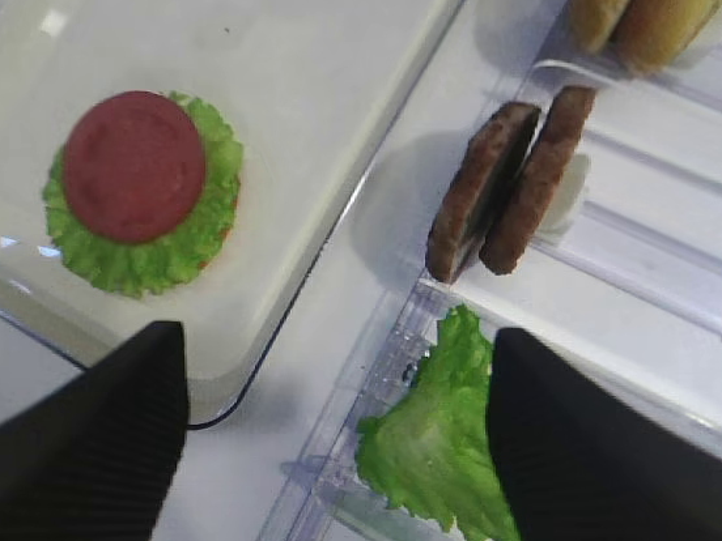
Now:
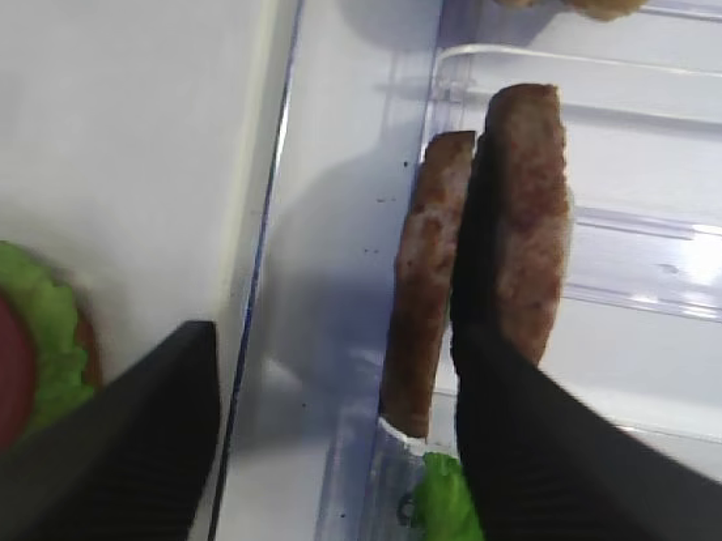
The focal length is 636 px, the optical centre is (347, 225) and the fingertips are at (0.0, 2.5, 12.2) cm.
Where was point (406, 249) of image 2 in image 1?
[479, 134]
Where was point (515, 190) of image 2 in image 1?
[553, 122]
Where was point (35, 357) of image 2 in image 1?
[204, 184]
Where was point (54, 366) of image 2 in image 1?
[213, 193]
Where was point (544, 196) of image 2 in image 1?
[569, 129]
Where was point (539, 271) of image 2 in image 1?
[552, 164]
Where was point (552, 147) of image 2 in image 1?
[582, 109]
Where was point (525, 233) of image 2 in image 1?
[551, 143]
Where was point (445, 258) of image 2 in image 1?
[500, 143]
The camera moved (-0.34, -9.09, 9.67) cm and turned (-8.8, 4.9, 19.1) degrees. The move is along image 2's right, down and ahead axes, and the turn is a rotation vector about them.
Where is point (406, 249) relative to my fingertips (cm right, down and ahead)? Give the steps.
Same point in image 1: (479, 134)
Lens distortion: small
Without the rotation = (479, 134) rotated by (8.8, -4.9, -19.1) degrees = (374, 4)
Shift in y = 4 − 249 = -245 px
Pixels from centre = 4 − 225 = -221 px
Depth = (focal length × move down − pixels from centre × move ahead) / shift = (636 × (-9.09) − (-221) × 9.67) / (-245) = (-5781.24 − (-2137.07)) / (-245) = -3644.17 / (-245) = 14.9 cm
Right of the camera = (x − centre x) × depth / focal length = (406 − 347) × 14.9 / 636 = 1.4 cm
Down from the camera = (y − centre y) × depth / focal length = (249 − 225) × 14.9 / 636 = 0.6 cm
From the fingertips = (right, down, depth) − fingertips = (1.4, 0.6, 14.9) − (0.0, 2.5, 12.2) = (1.4, -1.9, 2.7) cm
Between the fingers? no
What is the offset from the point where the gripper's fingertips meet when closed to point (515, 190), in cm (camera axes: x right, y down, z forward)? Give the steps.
Same point in image 1: (553, 122)
Lens distortion: small
Without the rotation = (553, 122) rotated by (8.8, -4.9, -19.1) degrees = (441, -32)
Shift in y = -32 − 190 = -222 px
Pixels from centre = -32 − 225 = -257 px
Depth = (focal length × move down − pixels from centre × move ahead) / shift = (636 × (-9.09) − (-257) × 9.67) / (-222) = (-5781.24 − (-2485.19)) / (-222) = -3296.05 / (-222) = 14.8 cm
Right of the camera = (x − centre x) × depth / focal length = (515 − 347) × 14.8 / 636 = 3.9 cm
Down from the camera = (y − centre y) × depth / focal length = (190 − 225) × 14.8 / 636 = -0.8 cm
From the fingertips = (right, down, depth) − fingertips = (3.9, -0.8, 14.8) − (0.0, 2.5, 12.2) = (3.9, -3.3, 2.6) cm
Between the fingers? no
